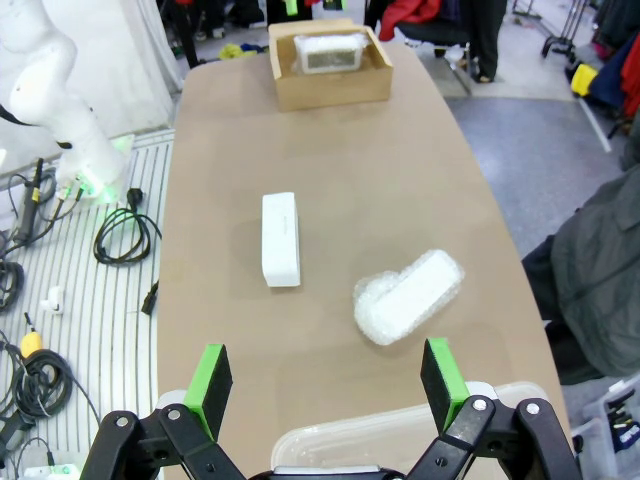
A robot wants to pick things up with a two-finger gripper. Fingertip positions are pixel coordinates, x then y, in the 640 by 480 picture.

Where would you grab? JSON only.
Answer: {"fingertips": [[387, 273], [433, 320]]}

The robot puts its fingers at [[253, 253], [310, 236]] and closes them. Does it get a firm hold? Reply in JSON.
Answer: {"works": true}

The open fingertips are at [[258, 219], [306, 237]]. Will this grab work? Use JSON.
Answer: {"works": true}

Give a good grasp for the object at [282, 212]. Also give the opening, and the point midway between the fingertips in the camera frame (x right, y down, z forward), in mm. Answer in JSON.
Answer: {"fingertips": [[259, 242], [305, 238]], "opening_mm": 69, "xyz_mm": [-56, -11, 537]}

